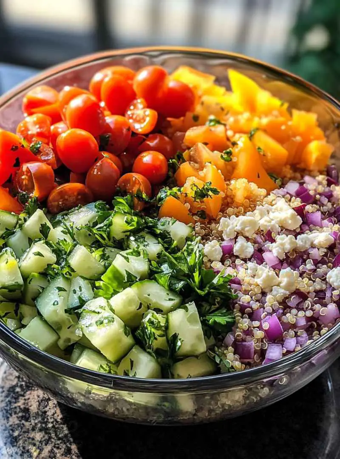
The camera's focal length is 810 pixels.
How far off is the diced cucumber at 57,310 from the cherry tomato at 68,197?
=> 8.1 cm
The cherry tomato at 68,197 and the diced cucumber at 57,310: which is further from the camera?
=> the cherry tomato
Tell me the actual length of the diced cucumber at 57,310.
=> 3.0 cm
